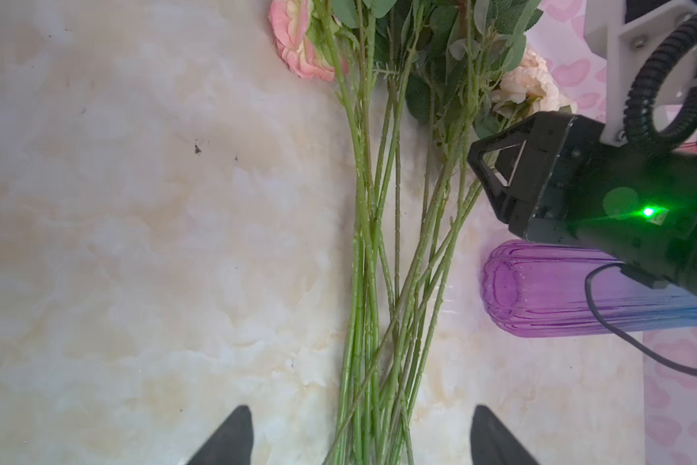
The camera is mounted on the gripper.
in-plane offset from the gripper axis to the pink bloom at (292,7):
Left: 4.4 cm, up: 12.2 cm
the pink bloom at (292,7) distance from lens:
22.9 cm
